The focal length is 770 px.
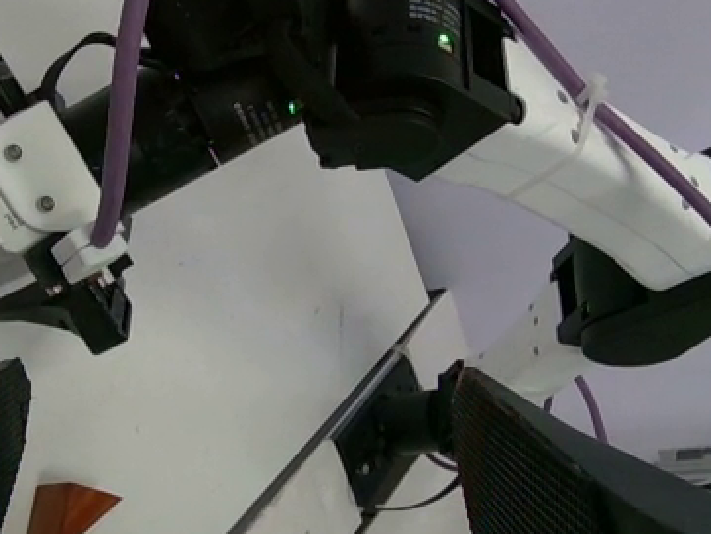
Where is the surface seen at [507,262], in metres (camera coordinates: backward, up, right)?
(-1.001, 0.006, 0.190)

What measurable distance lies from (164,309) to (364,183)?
402 mm

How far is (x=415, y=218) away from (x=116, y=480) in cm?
62.3

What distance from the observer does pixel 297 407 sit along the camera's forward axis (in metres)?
0.681

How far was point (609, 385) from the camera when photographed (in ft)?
3.299

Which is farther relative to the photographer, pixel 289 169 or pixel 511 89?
pixel 289 169

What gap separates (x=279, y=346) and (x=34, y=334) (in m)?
0.265

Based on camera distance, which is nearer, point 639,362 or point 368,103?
point 368,103

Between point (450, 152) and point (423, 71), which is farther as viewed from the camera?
point (450, 152)

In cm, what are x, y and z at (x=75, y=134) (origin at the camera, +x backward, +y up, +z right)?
(-31.6, 5.6, -11.9)

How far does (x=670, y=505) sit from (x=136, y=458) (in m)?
0.462

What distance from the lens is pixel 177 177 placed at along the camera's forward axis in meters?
0.341

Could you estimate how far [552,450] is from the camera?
10.2cm

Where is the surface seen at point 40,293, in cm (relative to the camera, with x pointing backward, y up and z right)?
(-35.8, -1.3, -15.3)

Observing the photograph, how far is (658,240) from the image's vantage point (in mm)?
423

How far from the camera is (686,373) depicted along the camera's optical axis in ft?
3.165

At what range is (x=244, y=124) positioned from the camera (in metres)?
0.332

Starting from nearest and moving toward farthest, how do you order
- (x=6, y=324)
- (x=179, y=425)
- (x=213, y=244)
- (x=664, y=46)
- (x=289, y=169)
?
(x=6, y=324)
(x=179, y=425)
(x=213, y=244)
(x=289, y=169)
(x=664, y=46)

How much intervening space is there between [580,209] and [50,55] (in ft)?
1.170

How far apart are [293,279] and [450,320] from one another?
35.9 cm

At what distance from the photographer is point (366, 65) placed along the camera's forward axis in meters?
0.314

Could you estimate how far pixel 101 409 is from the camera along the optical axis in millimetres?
479

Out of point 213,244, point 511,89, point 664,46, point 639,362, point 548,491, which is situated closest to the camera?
point 548,491
